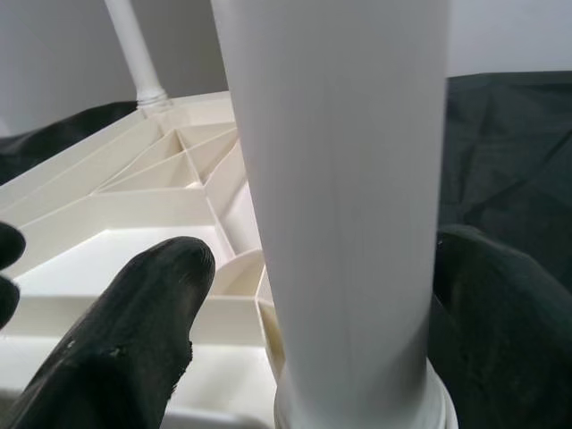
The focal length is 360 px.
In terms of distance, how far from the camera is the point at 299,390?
8.5 cm

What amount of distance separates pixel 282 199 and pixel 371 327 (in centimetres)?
3.1

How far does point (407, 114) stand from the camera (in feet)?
0.18

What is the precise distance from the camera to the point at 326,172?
2.26 inches

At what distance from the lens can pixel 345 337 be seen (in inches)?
2.79

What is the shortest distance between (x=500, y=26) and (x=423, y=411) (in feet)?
1.65

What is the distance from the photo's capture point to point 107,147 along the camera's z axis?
1.250 feet

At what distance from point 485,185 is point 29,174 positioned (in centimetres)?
36.9

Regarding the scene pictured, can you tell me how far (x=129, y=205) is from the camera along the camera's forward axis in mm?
279

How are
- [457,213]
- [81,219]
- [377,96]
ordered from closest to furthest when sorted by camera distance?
[377,96] → [457,213] → [81,219]

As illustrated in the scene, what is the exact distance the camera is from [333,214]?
60 millimetres

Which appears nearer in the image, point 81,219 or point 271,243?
point 271,243

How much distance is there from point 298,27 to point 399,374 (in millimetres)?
70

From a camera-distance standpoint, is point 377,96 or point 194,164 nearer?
point 377,96

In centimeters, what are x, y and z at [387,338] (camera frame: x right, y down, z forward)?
(2.1, 2.6, 7.1)

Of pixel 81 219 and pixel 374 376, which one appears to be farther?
pixel 81 219

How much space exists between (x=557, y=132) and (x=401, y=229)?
322 millimetres

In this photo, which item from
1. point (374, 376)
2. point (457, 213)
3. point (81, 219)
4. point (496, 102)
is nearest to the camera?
point (374, 376)

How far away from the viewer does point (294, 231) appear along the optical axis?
2.53 inches

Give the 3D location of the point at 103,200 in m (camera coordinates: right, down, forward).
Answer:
(-0.141, -0.006, 0.283)

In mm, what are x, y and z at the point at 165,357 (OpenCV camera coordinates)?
(-22, 28, 68)

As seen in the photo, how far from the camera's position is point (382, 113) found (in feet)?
0.18

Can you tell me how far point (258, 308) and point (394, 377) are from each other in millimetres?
80
